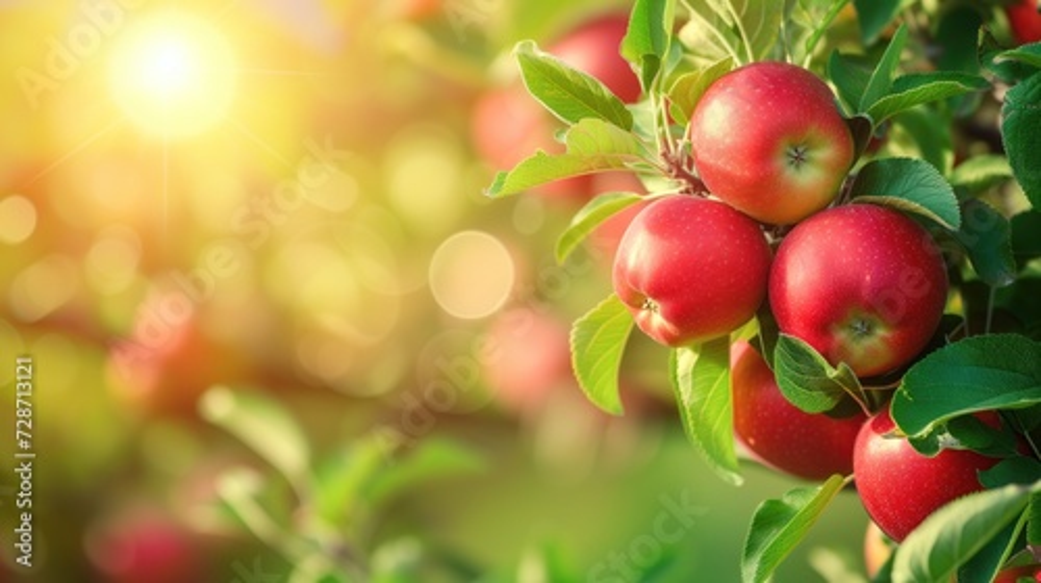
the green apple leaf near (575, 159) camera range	100.3 cm
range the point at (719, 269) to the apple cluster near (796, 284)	3.4 cm
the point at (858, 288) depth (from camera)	96.6 cm
